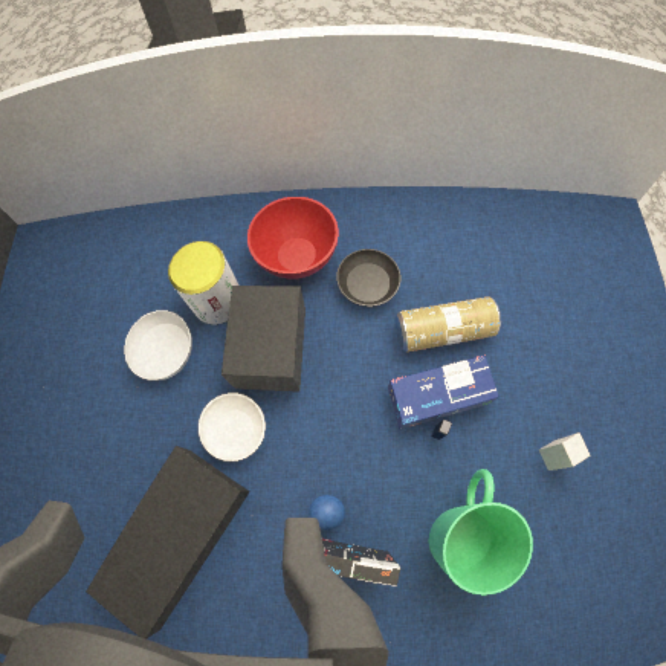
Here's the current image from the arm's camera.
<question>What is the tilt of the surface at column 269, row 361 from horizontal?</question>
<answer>0°</answer>
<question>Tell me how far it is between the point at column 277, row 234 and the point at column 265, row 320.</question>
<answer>7 inches</answer>
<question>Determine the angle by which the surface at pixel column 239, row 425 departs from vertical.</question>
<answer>90°</answer>
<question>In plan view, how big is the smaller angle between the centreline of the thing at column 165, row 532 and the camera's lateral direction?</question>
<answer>59°</answer>
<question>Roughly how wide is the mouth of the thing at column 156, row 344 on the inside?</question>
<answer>4 inches</answer>
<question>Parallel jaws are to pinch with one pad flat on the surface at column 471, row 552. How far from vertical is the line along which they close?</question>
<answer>0°</answer>
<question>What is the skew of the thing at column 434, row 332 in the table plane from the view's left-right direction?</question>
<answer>10°</answer>
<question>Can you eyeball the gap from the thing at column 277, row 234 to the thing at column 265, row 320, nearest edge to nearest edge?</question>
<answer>1 inch</answer>
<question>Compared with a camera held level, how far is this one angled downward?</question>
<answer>70°</answer>
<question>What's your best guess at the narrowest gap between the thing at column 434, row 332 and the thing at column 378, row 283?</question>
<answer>1 inch</answer>
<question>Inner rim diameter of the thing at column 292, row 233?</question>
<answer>5 inches</answer>
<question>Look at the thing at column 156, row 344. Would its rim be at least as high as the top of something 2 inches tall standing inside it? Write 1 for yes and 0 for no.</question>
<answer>0</answer>
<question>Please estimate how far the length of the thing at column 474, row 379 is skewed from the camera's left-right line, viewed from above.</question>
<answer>14°</answer>
